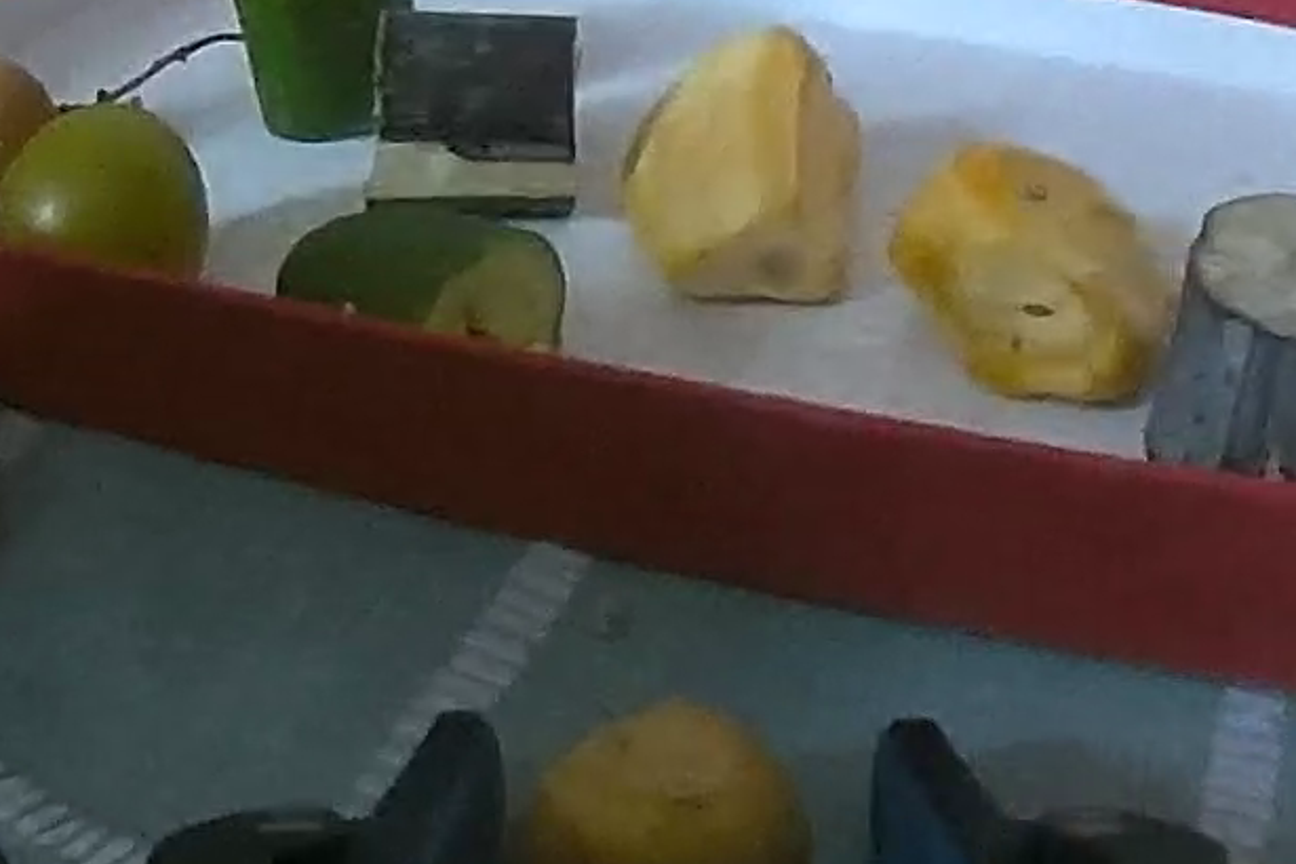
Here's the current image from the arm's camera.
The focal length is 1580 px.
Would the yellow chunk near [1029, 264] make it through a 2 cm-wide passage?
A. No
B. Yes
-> A.
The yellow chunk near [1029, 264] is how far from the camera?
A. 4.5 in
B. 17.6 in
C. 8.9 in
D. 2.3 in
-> C.
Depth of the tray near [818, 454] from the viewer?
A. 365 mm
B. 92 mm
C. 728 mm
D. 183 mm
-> D.
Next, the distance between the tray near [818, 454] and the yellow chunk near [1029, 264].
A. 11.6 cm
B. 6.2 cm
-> B.
